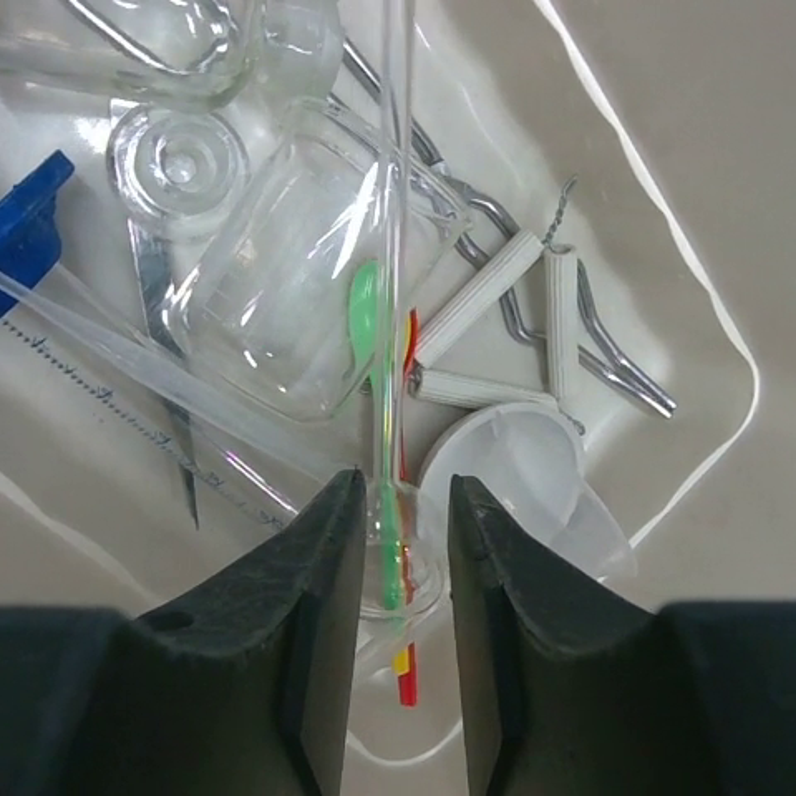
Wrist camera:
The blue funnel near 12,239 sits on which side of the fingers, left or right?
Left, no doubt.

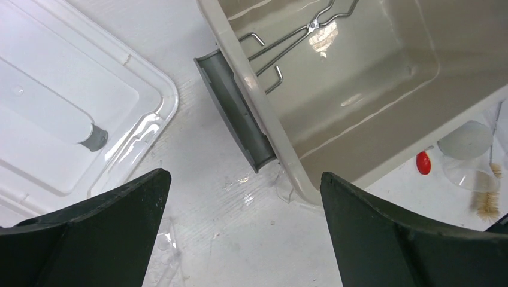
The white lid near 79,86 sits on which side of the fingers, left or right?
Left, no doubt.

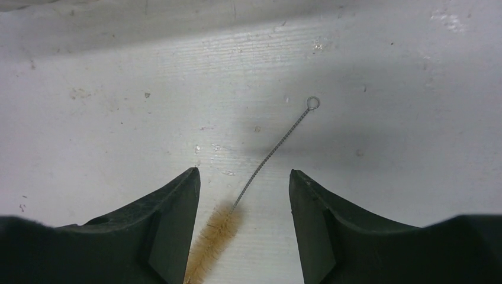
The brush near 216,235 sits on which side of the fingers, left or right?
Left, no doubt.

